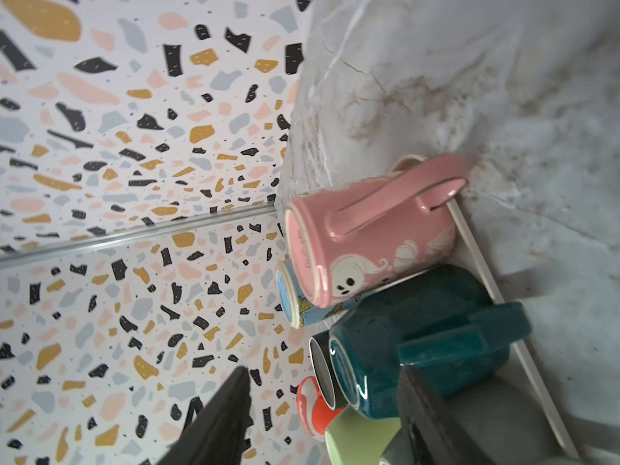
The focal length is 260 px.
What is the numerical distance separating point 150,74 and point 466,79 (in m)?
0.461

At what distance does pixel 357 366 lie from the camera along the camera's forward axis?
163mm

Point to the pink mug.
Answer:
[369, 238]

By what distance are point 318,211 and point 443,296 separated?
10.9 cm

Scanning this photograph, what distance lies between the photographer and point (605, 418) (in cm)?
13.6

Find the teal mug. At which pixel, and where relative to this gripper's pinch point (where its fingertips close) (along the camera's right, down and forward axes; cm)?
[413,343], offset (5.8, 1.3, 6.0)

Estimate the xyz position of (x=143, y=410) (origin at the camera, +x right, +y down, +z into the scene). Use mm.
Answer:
(-439, 443, 726)

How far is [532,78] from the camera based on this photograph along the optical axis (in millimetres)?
137

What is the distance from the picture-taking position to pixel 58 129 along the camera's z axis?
469 millimetres

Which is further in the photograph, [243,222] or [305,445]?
[243,222]

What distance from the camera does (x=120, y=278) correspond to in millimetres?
804

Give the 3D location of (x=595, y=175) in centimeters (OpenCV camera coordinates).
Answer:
(14.1, -2.6, 12.1)

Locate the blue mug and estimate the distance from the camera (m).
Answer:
(295, 301), 0.316 m

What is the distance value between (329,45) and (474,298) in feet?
1.079

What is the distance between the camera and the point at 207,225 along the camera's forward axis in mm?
889

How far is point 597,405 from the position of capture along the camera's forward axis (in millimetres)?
138

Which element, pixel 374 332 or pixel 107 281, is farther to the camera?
pixel 107 281

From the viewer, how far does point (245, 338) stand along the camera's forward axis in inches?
32.38

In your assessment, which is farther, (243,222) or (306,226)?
(243,222)

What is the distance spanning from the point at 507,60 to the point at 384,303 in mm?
162
